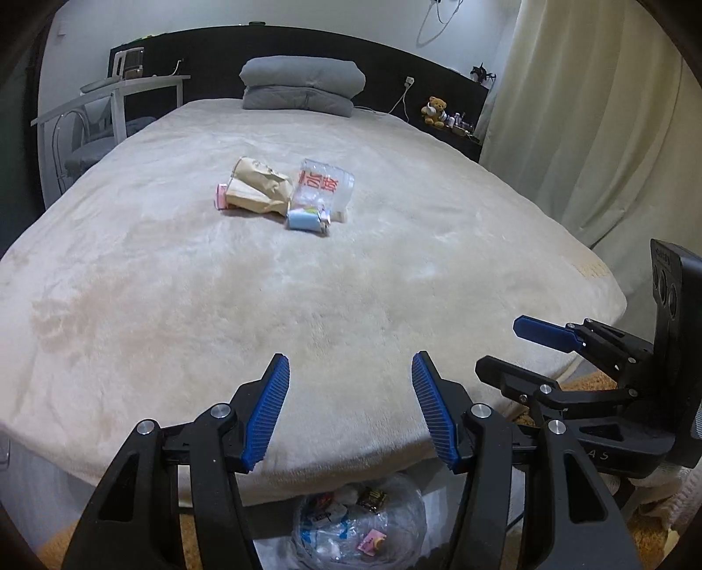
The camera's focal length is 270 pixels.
(1) Guess how far the spot at pixel 186,116 is from the lens. Tell me briefly.
Solution: 31.9 inches, roughly.
(2) Compare the depth of the spot at pixel 385,462 and the spot at pixel 469,112; which is closer to the camera? Tell me briefly.
Solution: the spot at pixel 385,462
(3) Depth estimate for the spot at pixel 536,158, please. Answer in a sentence.
Solution: It's about 52.2 inches away.
